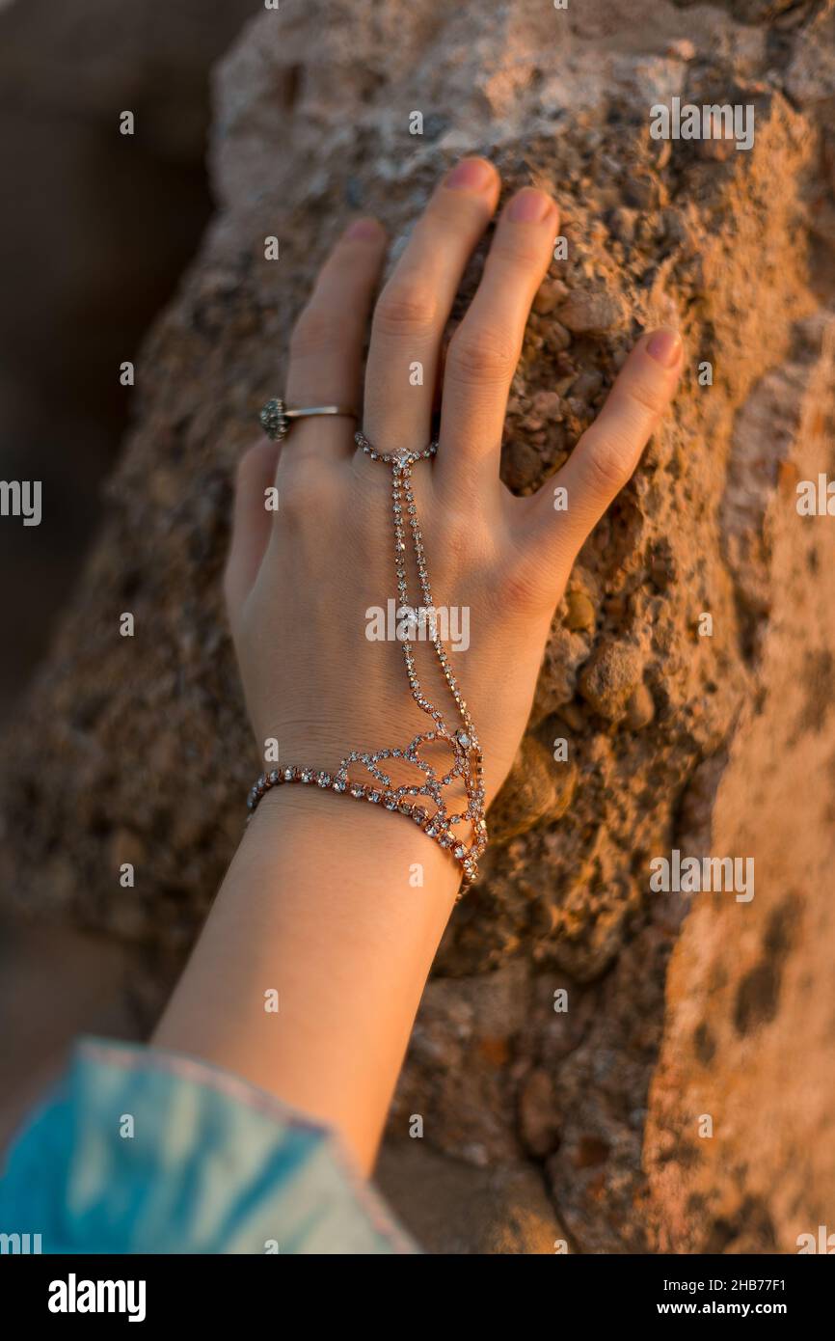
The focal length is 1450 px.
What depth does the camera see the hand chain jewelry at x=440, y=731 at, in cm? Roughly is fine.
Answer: 35 cm
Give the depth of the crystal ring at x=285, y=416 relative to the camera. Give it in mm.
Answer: 388 mm
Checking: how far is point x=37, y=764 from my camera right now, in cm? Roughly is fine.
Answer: 52 cm
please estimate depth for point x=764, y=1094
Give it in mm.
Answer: 462 mm
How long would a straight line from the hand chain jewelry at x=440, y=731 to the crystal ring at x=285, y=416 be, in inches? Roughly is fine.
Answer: 4 in
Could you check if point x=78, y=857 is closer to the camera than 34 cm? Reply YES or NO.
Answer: NO
